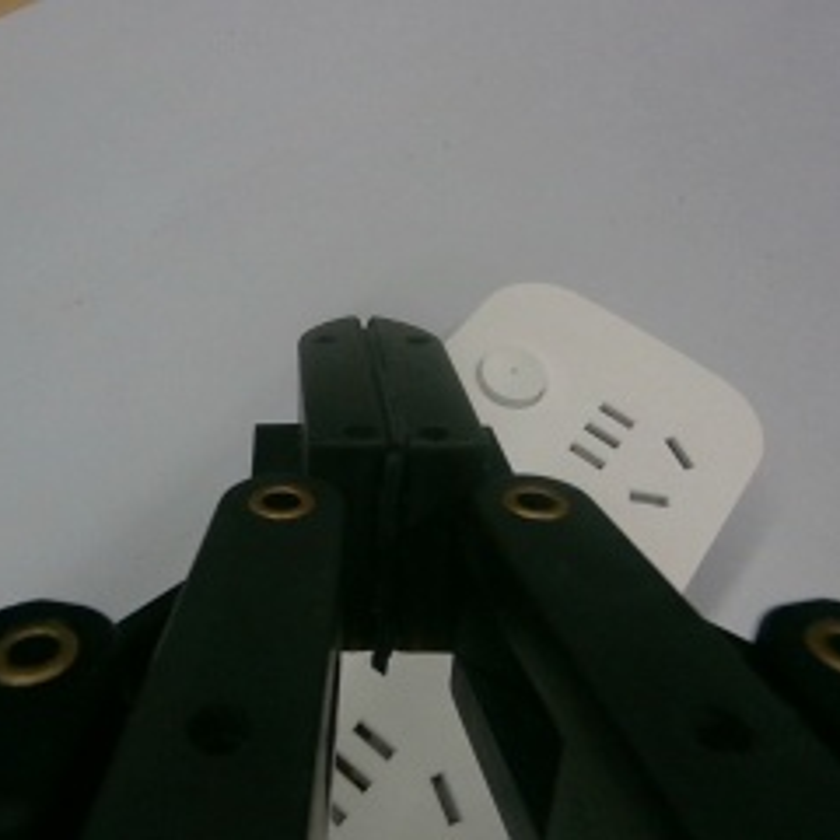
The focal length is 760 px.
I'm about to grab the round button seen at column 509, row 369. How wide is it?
approx. 1.4 cm
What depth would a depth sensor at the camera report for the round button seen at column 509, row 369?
approx. 16.5 cm
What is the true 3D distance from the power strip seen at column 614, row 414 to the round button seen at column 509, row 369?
approx. 2.4 cm
